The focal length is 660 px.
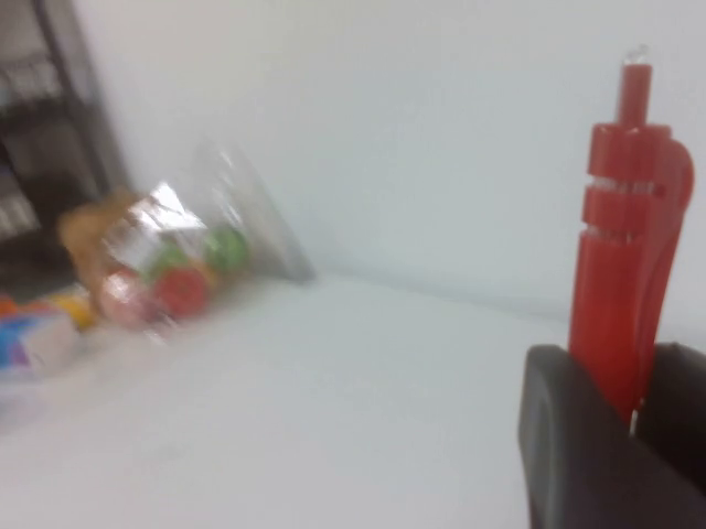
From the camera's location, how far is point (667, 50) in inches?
19.82

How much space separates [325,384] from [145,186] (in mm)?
714

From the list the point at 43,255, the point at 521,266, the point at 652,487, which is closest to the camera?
the point at 652,487

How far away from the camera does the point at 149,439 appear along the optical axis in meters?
0.644

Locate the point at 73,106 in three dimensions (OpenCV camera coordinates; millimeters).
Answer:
(-517, -318, 1285)

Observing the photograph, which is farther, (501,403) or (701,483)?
(501,403)

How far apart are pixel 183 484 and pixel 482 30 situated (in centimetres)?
47.4

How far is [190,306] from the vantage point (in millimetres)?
907

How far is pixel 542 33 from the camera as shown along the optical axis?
1.865ft

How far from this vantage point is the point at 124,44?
1.073 metres

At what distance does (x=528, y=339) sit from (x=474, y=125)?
0.220m

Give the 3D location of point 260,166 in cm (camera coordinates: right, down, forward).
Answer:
(-11.8, -15.0, 94.7)

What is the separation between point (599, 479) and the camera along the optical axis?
73 millimetres

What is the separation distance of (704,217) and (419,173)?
29.1 centimetres

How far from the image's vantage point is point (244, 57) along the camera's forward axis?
86.7 cm

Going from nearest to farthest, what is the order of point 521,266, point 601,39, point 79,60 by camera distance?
point 601,39 < point 521,266 < point 79,60

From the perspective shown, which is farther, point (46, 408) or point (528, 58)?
point (46, 408)

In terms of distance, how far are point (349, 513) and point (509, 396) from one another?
0.184 meters

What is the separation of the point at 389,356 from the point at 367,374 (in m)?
0.039

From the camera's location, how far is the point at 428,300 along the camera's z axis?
0.816 metres

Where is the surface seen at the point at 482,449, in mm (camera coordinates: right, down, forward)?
(107, 137, 517)

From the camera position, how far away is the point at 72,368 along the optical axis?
873mm

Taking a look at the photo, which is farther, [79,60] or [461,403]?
[79,60]
